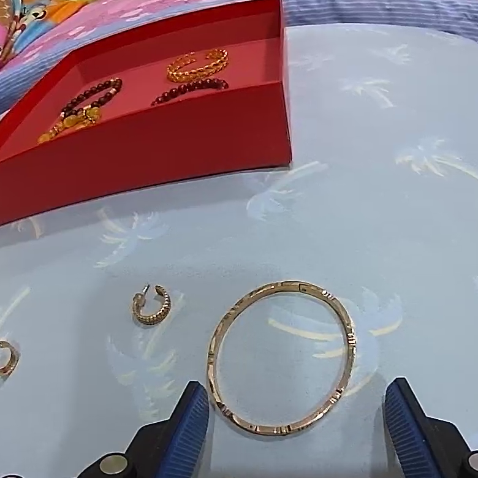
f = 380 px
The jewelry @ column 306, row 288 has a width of six centimetres.
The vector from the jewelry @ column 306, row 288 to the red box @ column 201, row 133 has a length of ten centimetres.
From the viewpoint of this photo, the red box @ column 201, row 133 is eighteen centimetres away.
